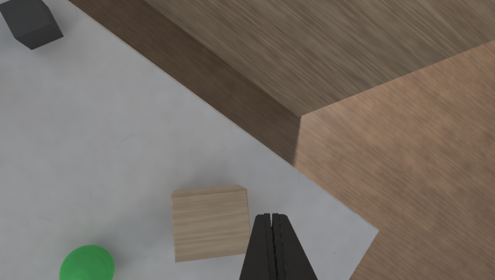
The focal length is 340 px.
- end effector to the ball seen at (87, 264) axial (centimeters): 8
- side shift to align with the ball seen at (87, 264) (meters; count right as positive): -0.13
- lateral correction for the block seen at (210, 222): left
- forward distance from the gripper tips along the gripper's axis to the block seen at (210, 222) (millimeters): 101
